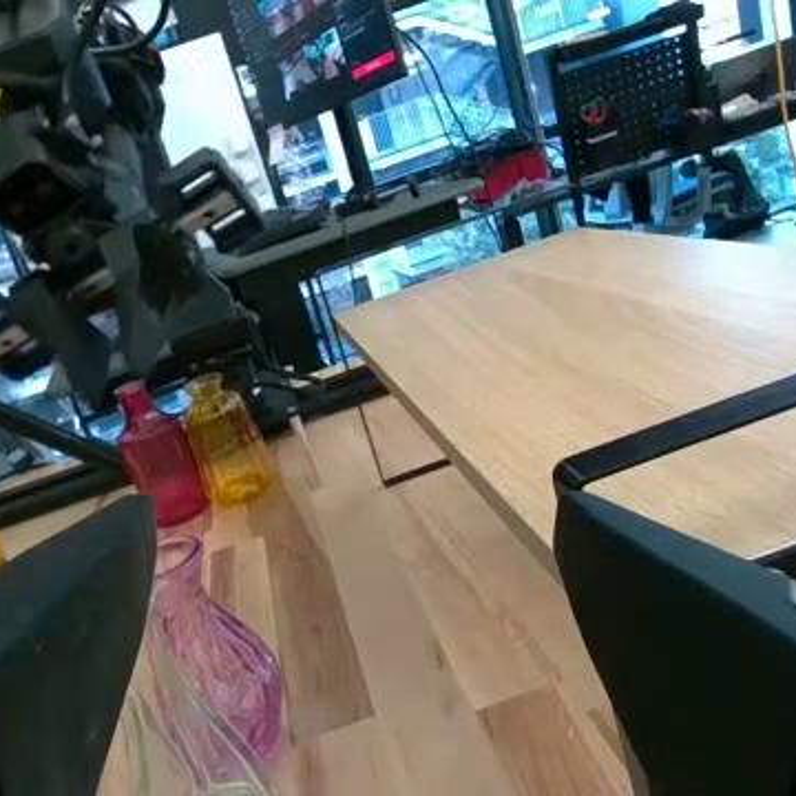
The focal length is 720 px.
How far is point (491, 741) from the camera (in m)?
0.31
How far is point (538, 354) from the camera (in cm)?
31.3
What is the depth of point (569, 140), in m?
2.37
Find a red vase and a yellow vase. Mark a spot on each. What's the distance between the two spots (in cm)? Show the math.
Red vase: at (160, 463), depth ≈ 64.3 cm
Yellow vase: at (228, 445), depth ≈ 63.3 cm
Difference across the image ≈ 6.4 cm
Depth difference = 64.3 − 63.3 = 1.0 cm
Straight-line distance = √(difference across the image² + depth difference²) = √(6.4² + 1.0²) = 6.5 cm
